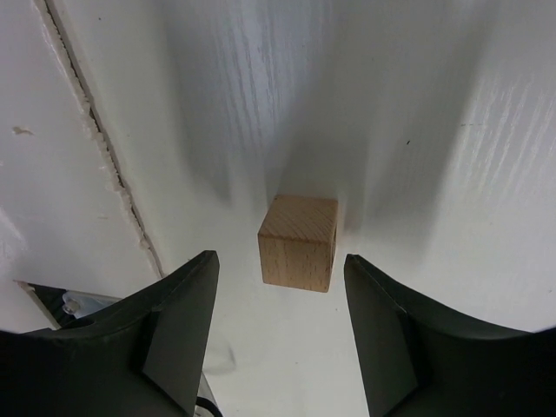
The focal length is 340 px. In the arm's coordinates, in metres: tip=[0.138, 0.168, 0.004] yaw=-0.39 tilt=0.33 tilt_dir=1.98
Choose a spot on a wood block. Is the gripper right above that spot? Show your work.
Wood block: pixel (298, 229)
Going straight down, the gripper lands at: (277, 262)
Error right in the image ≈ 0.009 m
Error up in the image ≈ 0.021 m
Image right, in the arm's axes = (cos(yaw), sin(yaw)) = (cos(-0.39), sin(-0.39)) = (0.925, -0.380)
Image up, in the arm's axes = (-sin(yaw), cos(yaw)) = (0.380, 0.925)
Move = error right × image right + error up × image up = 0.009 × (0.925, -0.380) + 0.021 × (0.380, 0.925) = (0.016, 0.016) m
New position = tip + move = (0.138, 0.168) + (0.016, 0.016) = (0.154, 0.184) m
Distance to move = √(0.016² + 0.016²) = 0.023 m
Lined up (within 0.02 m)? 0.023 ≥ 0.02, so no
